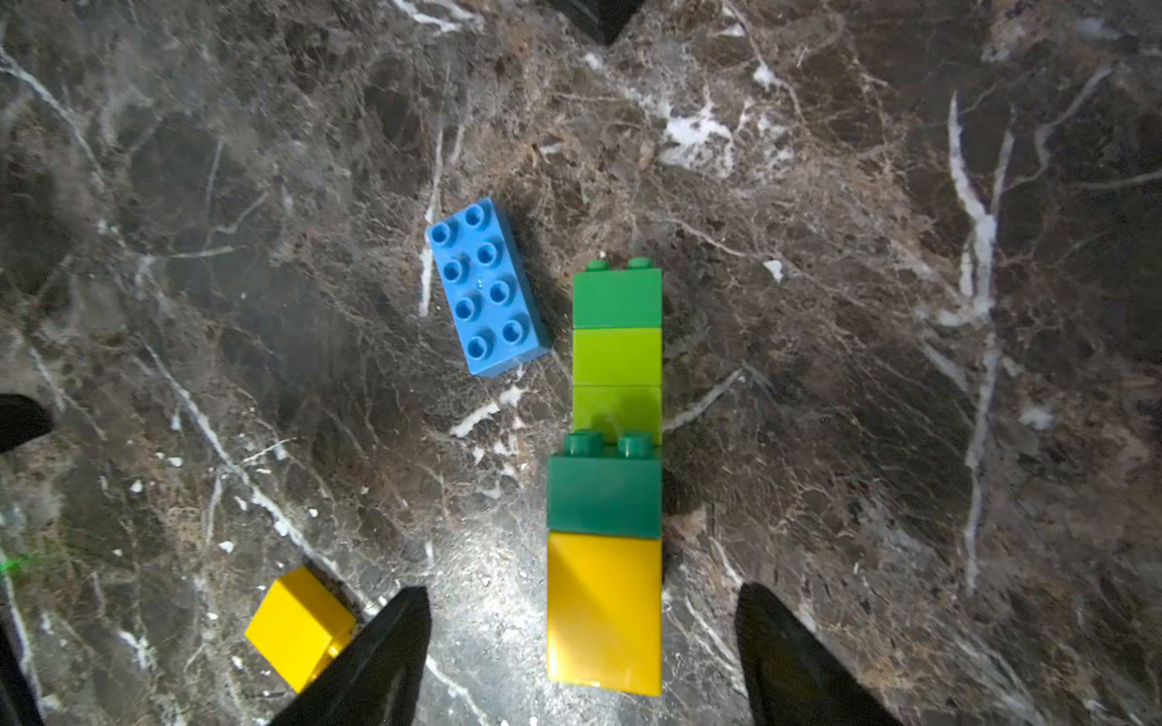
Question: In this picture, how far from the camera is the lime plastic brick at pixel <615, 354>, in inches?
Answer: Roughly 5.7 inches.

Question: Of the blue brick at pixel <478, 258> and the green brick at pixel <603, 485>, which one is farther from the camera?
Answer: The blue brick is further away.

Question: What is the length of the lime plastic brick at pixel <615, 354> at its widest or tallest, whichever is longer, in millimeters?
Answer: It's about 31 millimeters long.

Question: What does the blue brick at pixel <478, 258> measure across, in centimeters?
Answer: About 3.5 centimeters, judging by the image.

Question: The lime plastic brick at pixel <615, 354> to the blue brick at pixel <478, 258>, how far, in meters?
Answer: Approximately 0.070 meters.

